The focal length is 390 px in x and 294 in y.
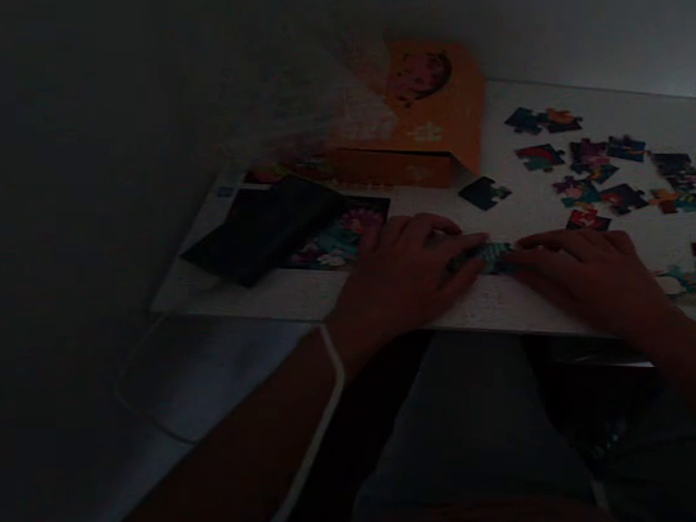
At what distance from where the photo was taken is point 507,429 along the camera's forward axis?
1.380 feet

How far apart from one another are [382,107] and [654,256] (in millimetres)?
333

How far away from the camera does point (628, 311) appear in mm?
274

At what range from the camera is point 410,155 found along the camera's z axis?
0.379 metres

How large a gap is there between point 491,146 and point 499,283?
0.747 ft

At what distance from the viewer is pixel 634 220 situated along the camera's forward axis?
351mm

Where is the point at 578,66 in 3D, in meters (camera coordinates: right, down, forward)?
(0.307, -0.355, 0.480)

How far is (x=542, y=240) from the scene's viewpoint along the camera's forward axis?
0.327 m

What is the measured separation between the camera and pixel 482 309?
0.341m

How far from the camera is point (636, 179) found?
37.7cm

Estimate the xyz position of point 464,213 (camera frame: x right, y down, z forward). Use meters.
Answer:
(0.119, -0.066, 0.398)

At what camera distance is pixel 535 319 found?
316 millimetres

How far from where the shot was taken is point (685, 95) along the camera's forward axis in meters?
0.431

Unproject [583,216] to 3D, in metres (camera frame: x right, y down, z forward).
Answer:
(0.243, -0.064, 0.366)

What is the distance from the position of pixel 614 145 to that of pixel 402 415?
20.66 inches
